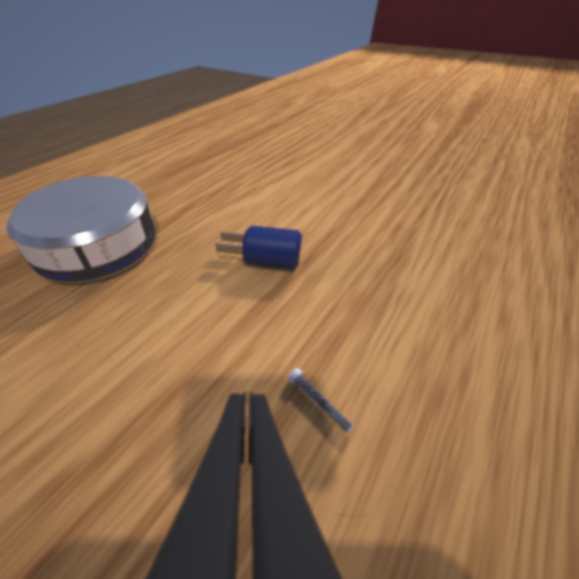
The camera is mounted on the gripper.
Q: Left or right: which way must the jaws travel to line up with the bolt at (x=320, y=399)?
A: right
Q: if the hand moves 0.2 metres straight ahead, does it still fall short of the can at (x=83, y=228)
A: no
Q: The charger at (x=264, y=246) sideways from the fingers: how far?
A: 0.4 inches right
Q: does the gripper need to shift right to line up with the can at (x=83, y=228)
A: no
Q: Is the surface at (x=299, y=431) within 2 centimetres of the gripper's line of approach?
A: no
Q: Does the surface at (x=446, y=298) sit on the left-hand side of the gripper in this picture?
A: no
